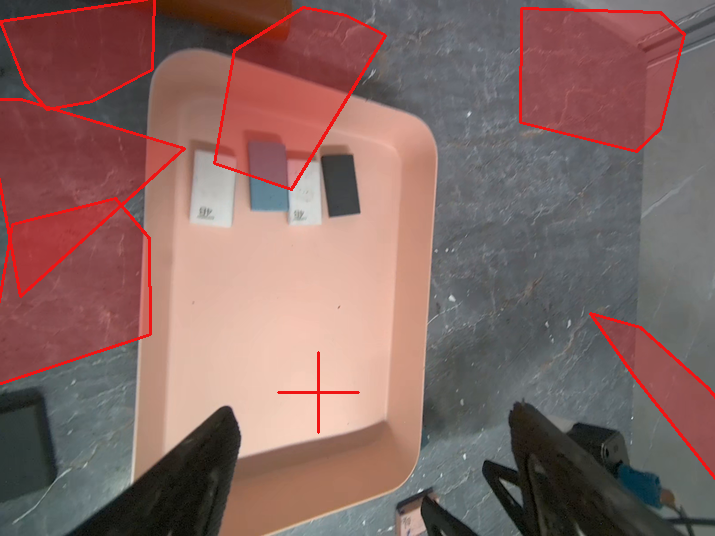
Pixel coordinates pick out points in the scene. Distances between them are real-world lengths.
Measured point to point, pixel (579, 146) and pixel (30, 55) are 51 cm apart.
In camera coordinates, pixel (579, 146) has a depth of 37 cm.
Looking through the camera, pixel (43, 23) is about 17 cm away.
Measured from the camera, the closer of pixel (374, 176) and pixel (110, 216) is pixel (110, 216).
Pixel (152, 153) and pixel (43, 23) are 8 cm apart.
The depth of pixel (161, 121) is 18 cm.
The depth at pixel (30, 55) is 17 cm.
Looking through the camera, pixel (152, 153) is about 18 cm away.
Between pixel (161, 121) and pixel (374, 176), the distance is 15 cm.
